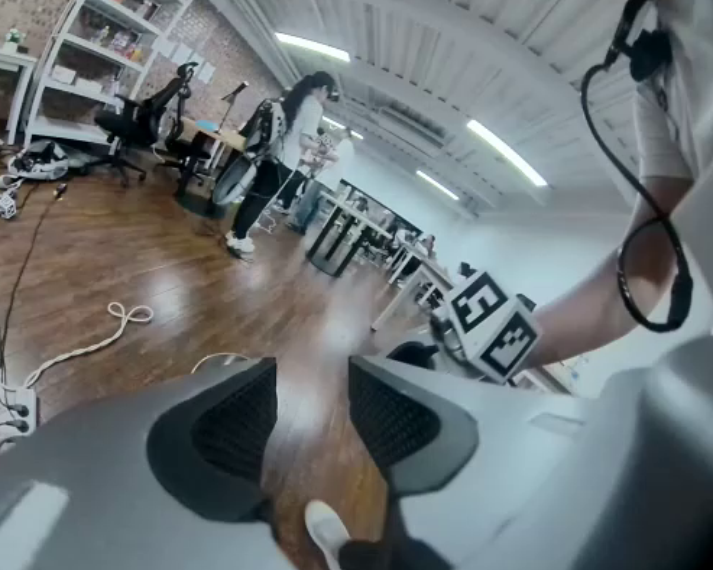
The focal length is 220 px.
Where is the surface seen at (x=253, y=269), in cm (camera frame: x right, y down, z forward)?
(-72.7, -9.8, 144.0)

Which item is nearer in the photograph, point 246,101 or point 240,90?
point 240,90

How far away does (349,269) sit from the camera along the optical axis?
2957 mm

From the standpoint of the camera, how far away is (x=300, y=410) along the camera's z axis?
82.9 centimetres

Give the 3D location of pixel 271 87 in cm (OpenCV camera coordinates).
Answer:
(-157.9, -394.5, 309.9)

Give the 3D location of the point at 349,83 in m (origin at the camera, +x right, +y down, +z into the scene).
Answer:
(0.008, -3.640, 3.014)

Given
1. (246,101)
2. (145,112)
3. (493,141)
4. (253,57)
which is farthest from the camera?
(246,101)

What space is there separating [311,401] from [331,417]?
11.3cm

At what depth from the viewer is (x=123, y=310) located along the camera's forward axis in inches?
22.02

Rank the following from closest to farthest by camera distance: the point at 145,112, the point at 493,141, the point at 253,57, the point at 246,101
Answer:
the point at 145,112, the point at 493,141, the point at 253,57, the point at 246,101

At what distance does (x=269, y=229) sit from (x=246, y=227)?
0.911 meters

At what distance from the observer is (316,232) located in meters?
3.564

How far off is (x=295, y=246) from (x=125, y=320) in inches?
77.64

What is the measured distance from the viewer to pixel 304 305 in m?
1.503

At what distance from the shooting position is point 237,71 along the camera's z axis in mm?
2193

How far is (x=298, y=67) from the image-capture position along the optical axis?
285.0 cm

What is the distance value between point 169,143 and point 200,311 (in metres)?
2.277

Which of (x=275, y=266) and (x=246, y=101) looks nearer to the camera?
(x=275, y=266)

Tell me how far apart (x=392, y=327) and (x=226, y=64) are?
4339mm

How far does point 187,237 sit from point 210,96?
289.5 cm

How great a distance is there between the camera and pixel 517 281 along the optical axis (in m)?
2.859

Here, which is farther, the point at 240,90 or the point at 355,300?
the point at 355,300

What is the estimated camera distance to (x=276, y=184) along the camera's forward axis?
4.389 feet
